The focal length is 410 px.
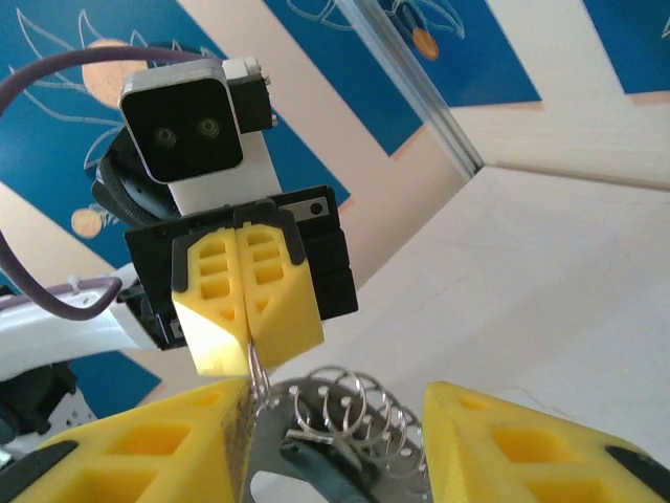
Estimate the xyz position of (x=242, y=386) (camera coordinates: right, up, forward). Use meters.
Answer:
(-0.019, -0.028, 0.086)

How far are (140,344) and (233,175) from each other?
192 mm

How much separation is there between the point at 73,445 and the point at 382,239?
82.9 cm

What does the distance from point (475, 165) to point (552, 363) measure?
52.3cm

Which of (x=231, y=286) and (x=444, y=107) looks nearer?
(x=231, y=286)

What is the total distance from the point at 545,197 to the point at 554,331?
9.91 inches

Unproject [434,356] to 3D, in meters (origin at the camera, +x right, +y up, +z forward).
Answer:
(0.138, -0.142, 0.556)

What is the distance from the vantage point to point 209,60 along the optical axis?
6.71 inches

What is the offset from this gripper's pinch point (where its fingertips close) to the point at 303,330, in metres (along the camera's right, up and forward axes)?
(-0.012, 0.006, 0.052)

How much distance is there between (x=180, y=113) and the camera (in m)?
0.164

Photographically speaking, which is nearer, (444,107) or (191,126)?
(191,126)

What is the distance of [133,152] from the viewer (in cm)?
24.4

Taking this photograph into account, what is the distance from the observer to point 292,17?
0.717m

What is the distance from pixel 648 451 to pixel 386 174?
62.2 cm

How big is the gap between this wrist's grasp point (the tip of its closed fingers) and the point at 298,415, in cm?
4.3

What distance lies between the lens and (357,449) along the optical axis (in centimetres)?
13.0

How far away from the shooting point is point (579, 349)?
42.5 centimetres

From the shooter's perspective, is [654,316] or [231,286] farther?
[654,316]

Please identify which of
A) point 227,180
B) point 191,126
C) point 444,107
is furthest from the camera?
point 444,107

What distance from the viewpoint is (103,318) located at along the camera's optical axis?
1.017 feet

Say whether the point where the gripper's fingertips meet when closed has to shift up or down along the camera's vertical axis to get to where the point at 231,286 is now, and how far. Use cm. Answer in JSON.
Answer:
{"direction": "up", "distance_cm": 2.1}

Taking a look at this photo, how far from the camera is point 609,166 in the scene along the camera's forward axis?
1.814 feet

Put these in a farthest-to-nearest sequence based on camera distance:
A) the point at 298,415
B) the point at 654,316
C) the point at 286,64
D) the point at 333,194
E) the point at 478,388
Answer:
the point at 286,64 > the point at 478,388 > the point at 654,316 > the point at 333,194 > the point at 298,415

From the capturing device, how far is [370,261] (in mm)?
885

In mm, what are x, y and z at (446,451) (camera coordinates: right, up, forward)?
(21, -38, 77)

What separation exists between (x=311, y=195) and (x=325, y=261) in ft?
0.112

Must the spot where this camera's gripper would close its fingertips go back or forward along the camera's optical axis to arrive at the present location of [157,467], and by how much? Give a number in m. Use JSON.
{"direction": "back", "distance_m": 0.035}
